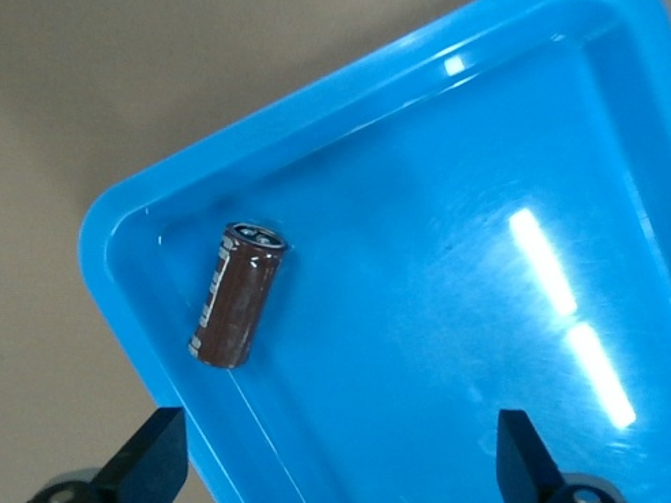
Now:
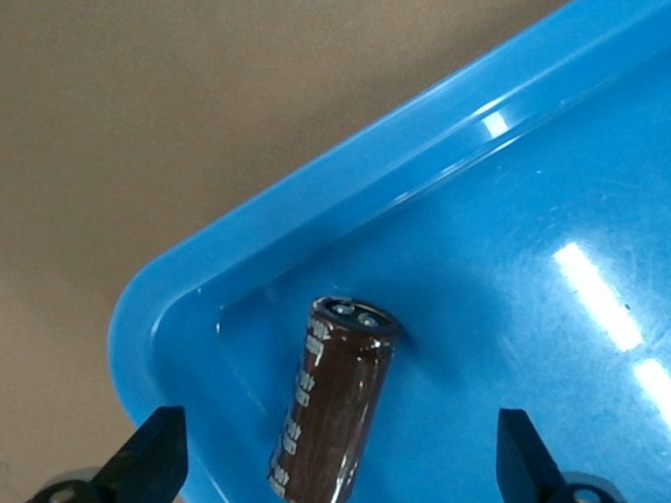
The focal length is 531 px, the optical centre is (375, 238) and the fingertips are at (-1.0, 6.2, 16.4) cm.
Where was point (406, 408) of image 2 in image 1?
[290, 303]
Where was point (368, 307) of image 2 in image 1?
[265, 231]
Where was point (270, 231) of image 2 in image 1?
[202, 169]
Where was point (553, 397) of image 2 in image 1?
[395, 308]
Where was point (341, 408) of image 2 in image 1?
[239, 297]
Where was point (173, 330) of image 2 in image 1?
[126, 236]
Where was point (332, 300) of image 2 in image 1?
[240, 225]
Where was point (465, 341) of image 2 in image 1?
[336, 262]
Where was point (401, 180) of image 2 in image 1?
[306, 137]
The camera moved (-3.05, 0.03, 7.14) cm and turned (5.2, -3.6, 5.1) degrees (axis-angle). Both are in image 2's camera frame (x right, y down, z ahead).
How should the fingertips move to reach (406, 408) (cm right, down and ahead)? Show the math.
In image 1: (290, 303)
Lens distortion: small
With the camera's turn undone = (290, 303) rotated by (-5.2, 3.6, -5.1) degrees = (331, 358)
Shift in x = 331 - 406 = -75 px
Pixels from centre = 331 - 375 = -44 px
Depth = (focal length * move right - pixels from centre * move ahead) / shift = (531 * (-3.05) - (-44) * 7.14) / (-75) = (-1619.55 - (-314.16)) / (-75) = -1305.39 / (-75) = 17.4 cm
Right of the camera = (x - centre x) * depth / focal length = (406 - 375) * 17.4 / 531 = 1.0 cm
Down from the camera = (y - centre y) * depth / focal length = (408 - 238) * 17.4 / 531 = 5.6 cm
Offset = (right, down, depth) - fingertips = (1.0, 5.6, 17.4) - (-1.0, 6.2, 16.4) = (2.0, -0.6, 1.0) cm
Between the fingers? maybe
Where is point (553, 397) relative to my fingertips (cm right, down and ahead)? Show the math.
In image 1: (395, 308)
Lens distortion: small
With the camera's turn undone = (395, 308) rotated by (-5.2, 3.6, -5.1) degrees = (438, 355)
Shift in x = 438 - 553 = -115 px
Pixels from centre = 438 - 375 = 63 px
Depth = (focal length * move right - pixels from centre * move ahead) / shift = (531 * (-3.05) - 63 * 7.14) / (-115) = (-1619.55 - 449.82) / (-115) = -2069.37 / (-115) = 18.0 cm
Right of the camera = (x - centre x) * depth / focal length = (553 - 375) * 18.0 / 531 = 6.0 cm
Down from the camera = (y - centre y) * depth / focal length = (397 - 238) * 18.0 / 531 = 5.4 cm
Offset = (right, down, depth) - fingertips = (6.0, 5.4, 18.0) - (-1.0, 6.2, 16.4) = (7.0, -0.8, 1.6) cm
Between the fingers? no
